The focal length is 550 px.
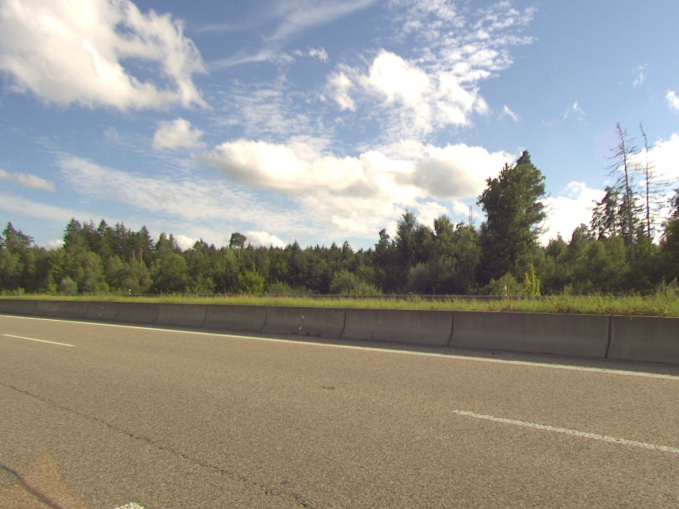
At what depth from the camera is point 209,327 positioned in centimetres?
1916

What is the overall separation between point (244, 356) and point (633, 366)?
24.2 feet

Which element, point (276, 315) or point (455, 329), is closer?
point (455, 329)

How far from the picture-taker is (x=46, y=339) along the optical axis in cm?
1730

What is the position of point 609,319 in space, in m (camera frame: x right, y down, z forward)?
(4.92, 1.14, 9.59)

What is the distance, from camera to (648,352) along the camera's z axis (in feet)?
29.4

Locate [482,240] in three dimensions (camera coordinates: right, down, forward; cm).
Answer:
(2070, -194, 7819)

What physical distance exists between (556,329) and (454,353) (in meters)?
2.06

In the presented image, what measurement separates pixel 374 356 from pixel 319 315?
15.9ft

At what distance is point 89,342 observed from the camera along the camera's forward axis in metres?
16.2

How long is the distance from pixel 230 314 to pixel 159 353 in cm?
573

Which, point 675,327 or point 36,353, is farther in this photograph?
point 36,353

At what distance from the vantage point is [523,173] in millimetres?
76688

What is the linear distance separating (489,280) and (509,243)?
581 cm

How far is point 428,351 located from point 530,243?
2664 inches

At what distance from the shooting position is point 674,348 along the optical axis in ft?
28.4

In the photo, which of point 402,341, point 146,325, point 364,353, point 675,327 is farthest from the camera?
point 146,325

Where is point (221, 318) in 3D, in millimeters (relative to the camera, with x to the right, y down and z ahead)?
(-3888, 2081, 18974)

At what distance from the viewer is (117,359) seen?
38.9 ft

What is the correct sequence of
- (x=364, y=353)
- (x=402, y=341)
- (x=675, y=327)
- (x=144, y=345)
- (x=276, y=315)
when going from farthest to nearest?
(x=276, y=315) → (x=144, y=345) → (x=402, y=341) → (x=364, y=353) → (x=675, y=327)

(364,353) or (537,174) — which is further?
(537,174)

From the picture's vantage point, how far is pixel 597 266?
61308 mm

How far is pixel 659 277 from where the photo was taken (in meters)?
54.5
